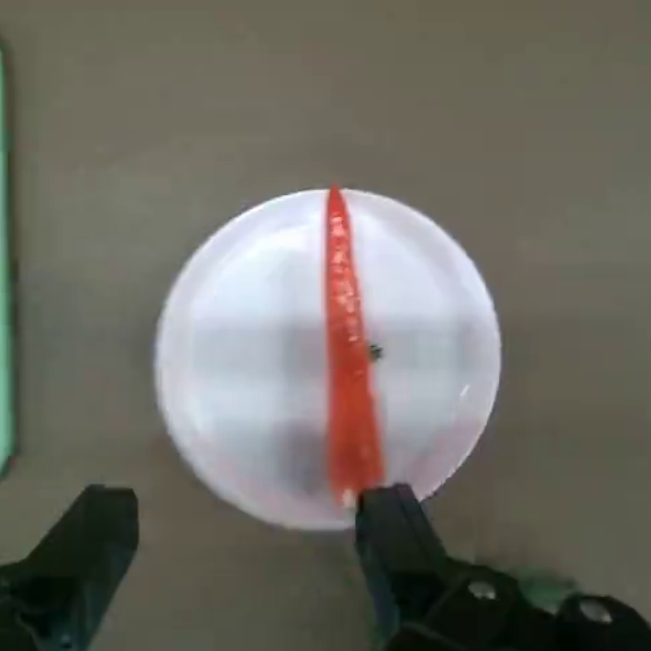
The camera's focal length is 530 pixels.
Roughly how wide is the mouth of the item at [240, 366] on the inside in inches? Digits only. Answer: 6.8
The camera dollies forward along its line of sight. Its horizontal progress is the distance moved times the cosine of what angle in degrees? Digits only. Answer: 82
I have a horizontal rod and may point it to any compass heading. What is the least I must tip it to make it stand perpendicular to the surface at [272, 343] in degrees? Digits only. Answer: 87
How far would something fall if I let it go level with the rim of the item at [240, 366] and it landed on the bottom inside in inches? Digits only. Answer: 0.5
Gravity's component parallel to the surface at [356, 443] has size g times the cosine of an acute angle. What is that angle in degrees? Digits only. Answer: 78
